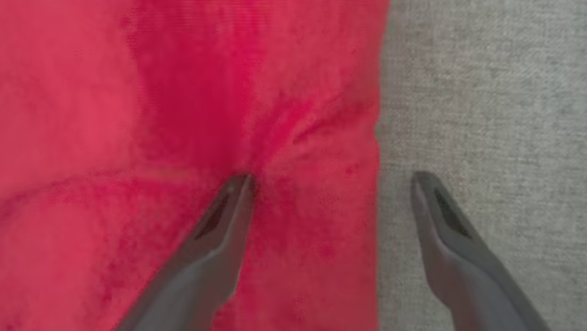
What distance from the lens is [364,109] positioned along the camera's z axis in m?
0.11

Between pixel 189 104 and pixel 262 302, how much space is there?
0.194 ft

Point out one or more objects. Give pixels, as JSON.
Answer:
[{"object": "red cloth", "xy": [70, 96]}]

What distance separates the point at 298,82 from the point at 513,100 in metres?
0.06

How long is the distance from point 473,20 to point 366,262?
72mm

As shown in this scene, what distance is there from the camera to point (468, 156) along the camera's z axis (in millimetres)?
101

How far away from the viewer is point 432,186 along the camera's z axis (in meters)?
0.10

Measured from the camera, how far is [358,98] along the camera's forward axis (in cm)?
10.8

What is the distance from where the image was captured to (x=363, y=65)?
0.351ft

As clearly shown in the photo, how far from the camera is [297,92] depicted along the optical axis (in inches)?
4.39

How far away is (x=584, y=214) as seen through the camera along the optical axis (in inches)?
3.66

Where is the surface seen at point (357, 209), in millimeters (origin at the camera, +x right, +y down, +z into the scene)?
(18, 12, 109)

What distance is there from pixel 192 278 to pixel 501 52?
0.09 metres

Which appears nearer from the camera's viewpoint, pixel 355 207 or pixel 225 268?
pixel 225 268

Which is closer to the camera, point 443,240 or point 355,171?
point 443,240

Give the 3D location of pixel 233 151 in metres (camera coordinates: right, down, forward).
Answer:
(-0.017, -0.004, 0.119)

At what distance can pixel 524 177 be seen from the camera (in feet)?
0.32
